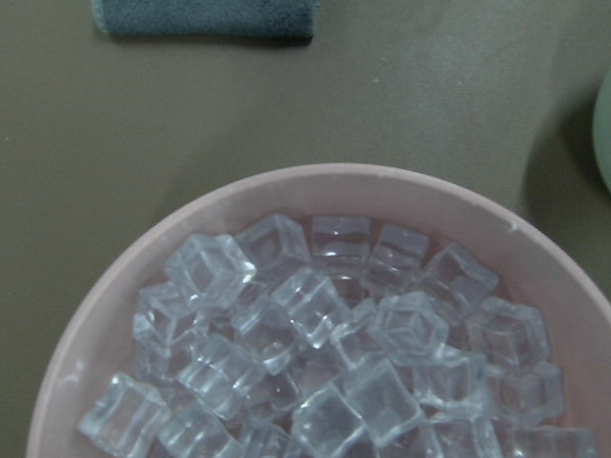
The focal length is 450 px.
[request] In this picture, how far from the camera is point (442, 424)? Give it in millimeters.
[reply] about 179mm
[request] quick q: point (253, 142) under 500mm from the cam? Write 1 for yes and 0 for no.
[reply] 1
[request] Estimate the real-world distance between point (112, 20) and point (253, 142). Give it in millimeters.
[reply] about 103mm
[request] How far from the camera would you say point (522, 306) is? Give it in millimeters.
[reply] about 164mm
